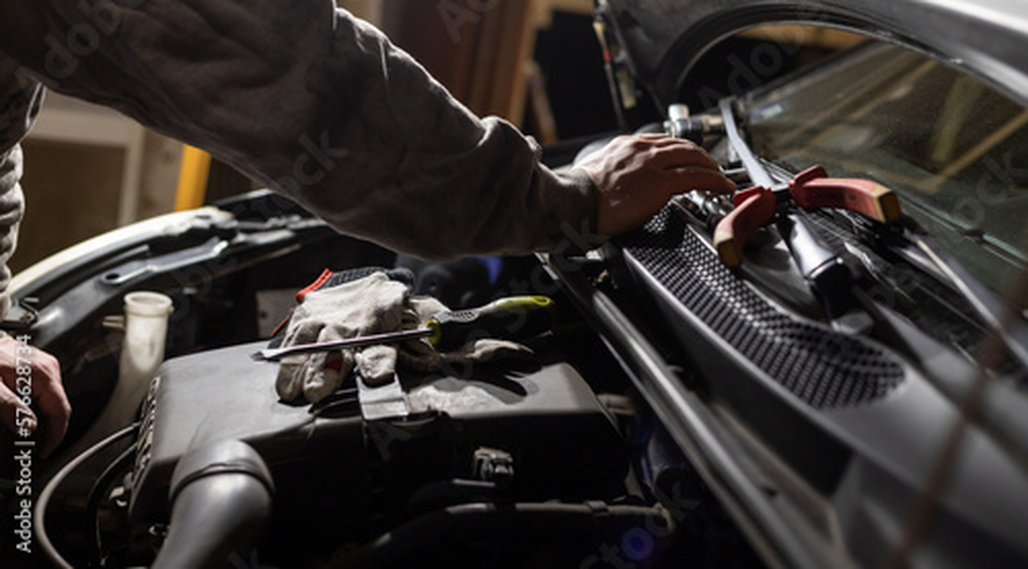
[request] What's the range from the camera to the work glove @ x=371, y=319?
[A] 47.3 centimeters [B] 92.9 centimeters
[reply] [B]
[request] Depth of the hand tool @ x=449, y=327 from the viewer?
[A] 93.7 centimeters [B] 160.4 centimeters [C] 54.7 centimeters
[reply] [A]
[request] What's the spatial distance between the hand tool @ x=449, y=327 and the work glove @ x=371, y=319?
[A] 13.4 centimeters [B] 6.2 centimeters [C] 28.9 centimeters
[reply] [B]
